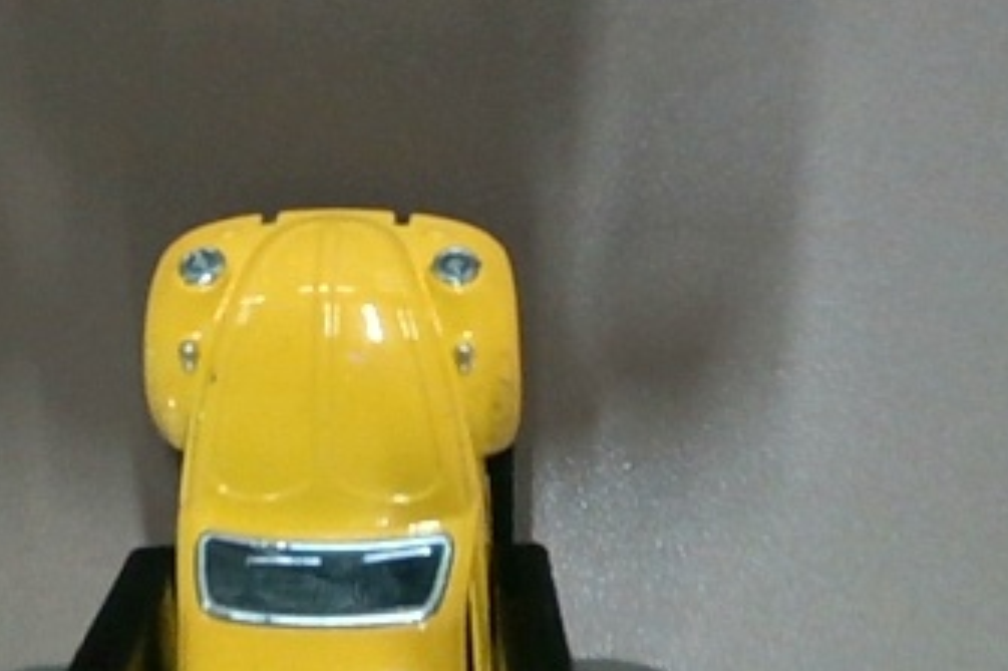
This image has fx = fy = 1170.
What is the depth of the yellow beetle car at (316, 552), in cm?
12.9
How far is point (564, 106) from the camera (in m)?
0.151
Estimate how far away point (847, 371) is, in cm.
15.9
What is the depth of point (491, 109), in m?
0.151
